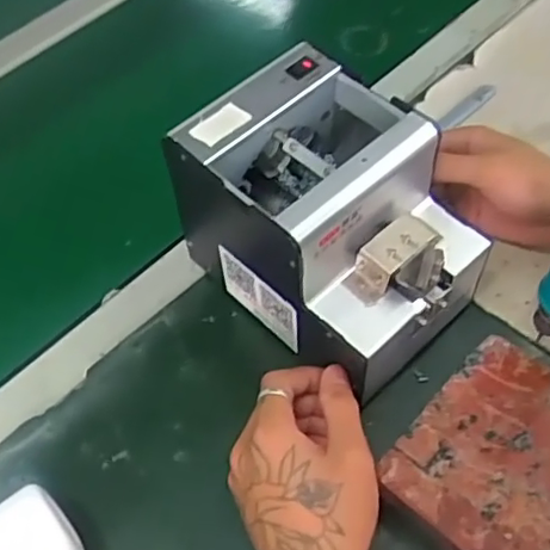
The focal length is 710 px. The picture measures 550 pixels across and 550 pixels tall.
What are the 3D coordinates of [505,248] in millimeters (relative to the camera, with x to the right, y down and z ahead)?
(179, -20, 555)

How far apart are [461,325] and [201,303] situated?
0.196 metres

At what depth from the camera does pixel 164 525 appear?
45.7cm

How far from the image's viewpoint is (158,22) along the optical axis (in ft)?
2.781

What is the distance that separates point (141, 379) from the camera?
50.5cm

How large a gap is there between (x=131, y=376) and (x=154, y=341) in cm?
3.1

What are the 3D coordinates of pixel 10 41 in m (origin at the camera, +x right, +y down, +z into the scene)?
(-0.274, -0.242, 0.737)

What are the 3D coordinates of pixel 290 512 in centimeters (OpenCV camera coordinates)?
(0.9, 13.1, 39.1)

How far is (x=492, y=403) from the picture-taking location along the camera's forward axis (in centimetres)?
44.8

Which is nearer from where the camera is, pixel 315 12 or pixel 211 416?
pixel 211 416

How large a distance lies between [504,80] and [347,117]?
0.246 metres

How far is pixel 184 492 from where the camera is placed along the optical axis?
0.468m

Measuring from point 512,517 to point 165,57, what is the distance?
2.252 ft

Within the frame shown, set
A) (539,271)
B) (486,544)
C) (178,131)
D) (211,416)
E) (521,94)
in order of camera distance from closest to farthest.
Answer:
(486,544)
(178,131)
(211,416)
(539,271)
(521,94)

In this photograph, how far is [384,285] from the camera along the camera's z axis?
0.450 meters

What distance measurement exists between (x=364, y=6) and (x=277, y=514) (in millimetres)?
1038

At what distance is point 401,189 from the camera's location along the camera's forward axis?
461mm

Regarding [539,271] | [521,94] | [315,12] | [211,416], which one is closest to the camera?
[211,416]

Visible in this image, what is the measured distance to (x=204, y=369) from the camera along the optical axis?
1.687 ft

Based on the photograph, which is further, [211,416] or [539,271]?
[539,271]

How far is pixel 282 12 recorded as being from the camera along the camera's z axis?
3.643ft

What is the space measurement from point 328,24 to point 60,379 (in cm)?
88.9

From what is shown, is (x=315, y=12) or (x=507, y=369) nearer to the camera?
(x=507, y=369)
